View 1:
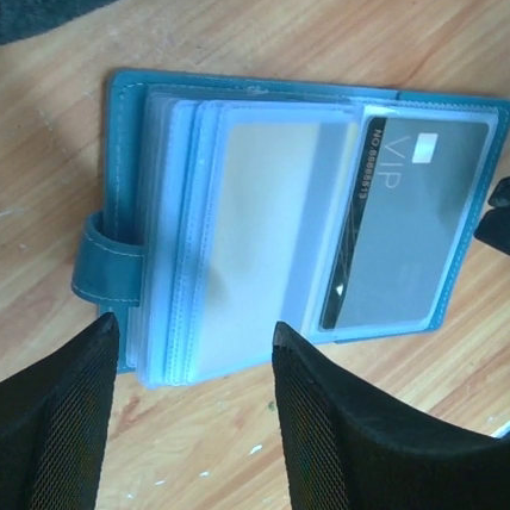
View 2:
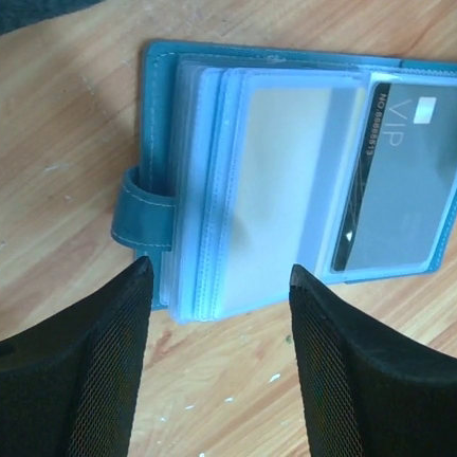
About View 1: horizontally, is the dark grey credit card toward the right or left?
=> right
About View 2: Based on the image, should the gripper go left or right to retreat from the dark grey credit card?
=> left
